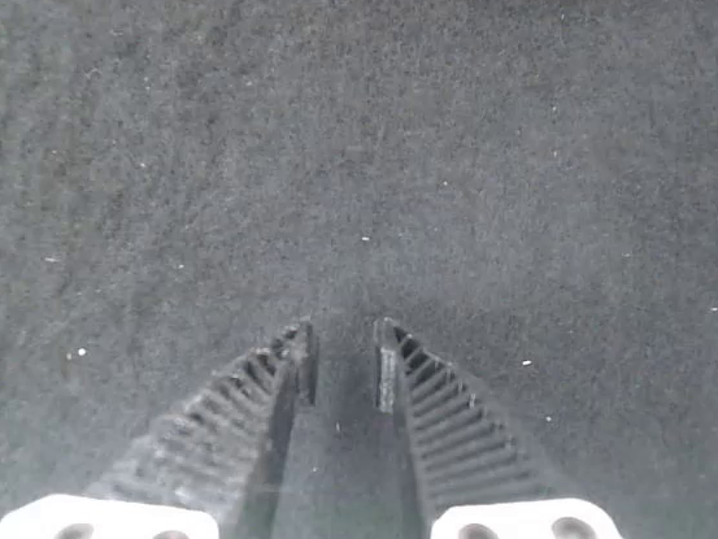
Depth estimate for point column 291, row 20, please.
16.5 cm.

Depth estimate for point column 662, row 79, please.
16.8 cm.

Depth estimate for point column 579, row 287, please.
16.7 cm.

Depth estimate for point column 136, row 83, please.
16.3 cm.

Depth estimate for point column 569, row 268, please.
16.7 cm.

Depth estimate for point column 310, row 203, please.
16.4 cm.

